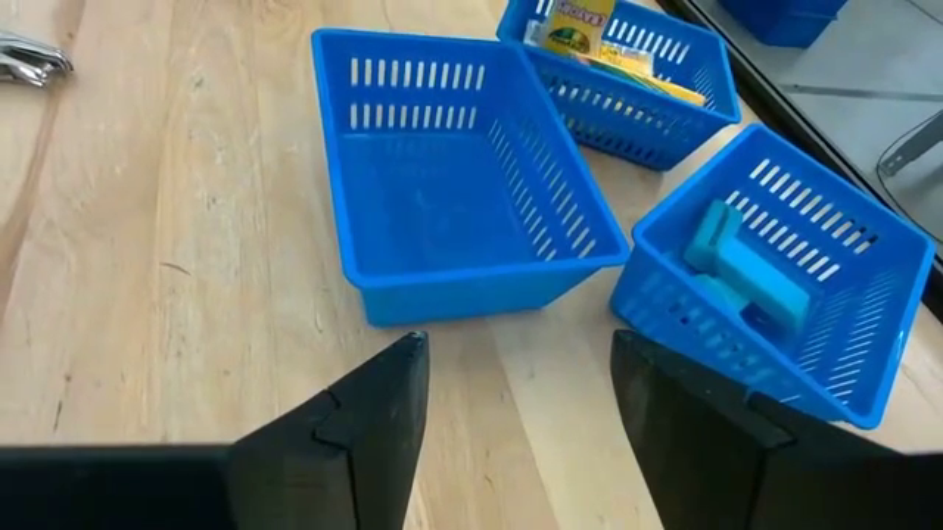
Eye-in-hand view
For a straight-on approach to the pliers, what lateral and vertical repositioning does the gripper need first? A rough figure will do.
247 mm left, then 70 mm up
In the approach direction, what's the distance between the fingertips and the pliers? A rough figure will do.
177 mm
